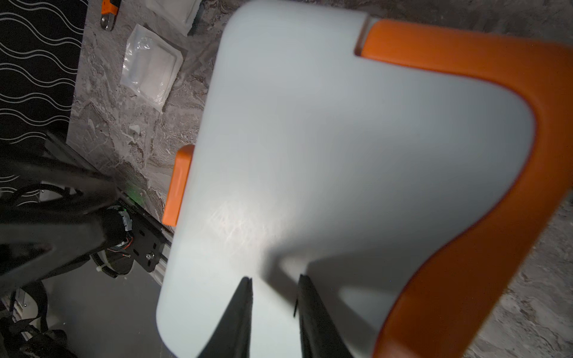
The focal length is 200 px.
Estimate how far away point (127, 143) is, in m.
0.356
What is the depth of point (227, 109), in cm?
10.4
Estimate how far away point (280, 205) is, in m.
0.095
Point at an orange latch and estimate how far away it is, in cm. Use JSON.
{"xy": [183, 157], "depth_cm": 13.1}
